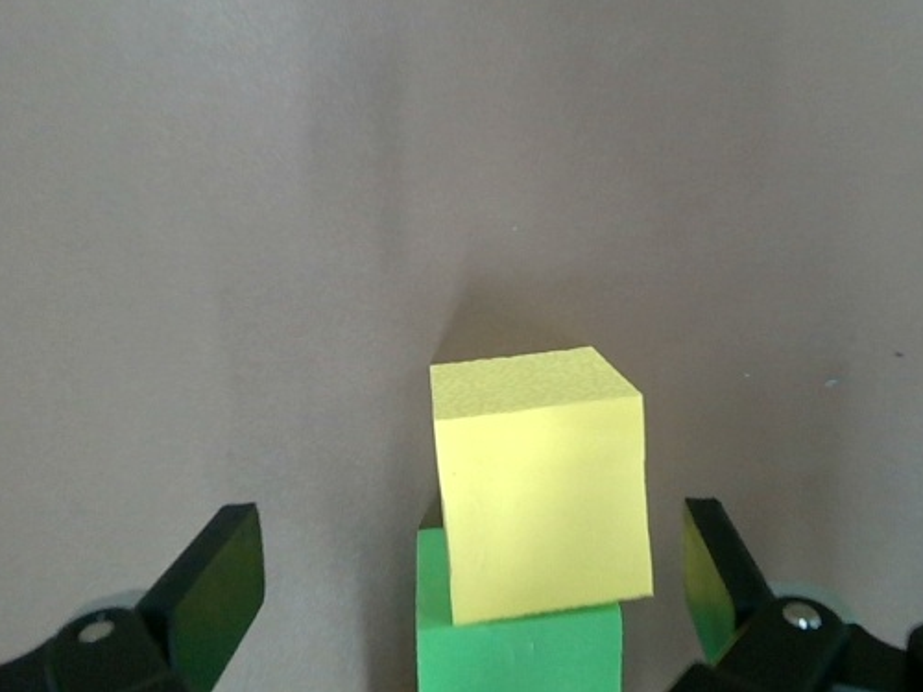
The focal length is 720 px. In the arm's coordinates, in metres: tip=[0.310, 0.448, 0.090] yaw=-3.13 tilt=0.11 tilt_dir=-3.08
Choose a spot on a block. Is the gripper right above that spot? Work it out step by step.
Block: pixel (541, 440)
Where the gripper would land: (468, 476)
Gap right in the picture ≈ 0.019 m
Gap up in the picture ≈ 0.009 m
Picture right, in the arm's axes = (cos(yaw), sin(yaw)) = (cos(-3.13), sin(-3.13)) = (-1.000, -0.012)
Picture up, in the arm's axes = (-sin(yaw), cos(yaw)) = (0.012, -1.000)
Move = gap right * picture right + gap up * picture up = 0.019 * (-1.000, -0.012) + 0.009 * (0.012, -1.000) = (-0.019, -0.009) m
Target = tip + move = (0.310, 0.448) + (-0.019, -0.009) = (0.291, 0.439) m
Distance to move = sqrt((-0.019)^2 + (-0.009)^2) = 0.021 m
Lined up (within 0.02 m)? 0.021 >= 0.02, so no
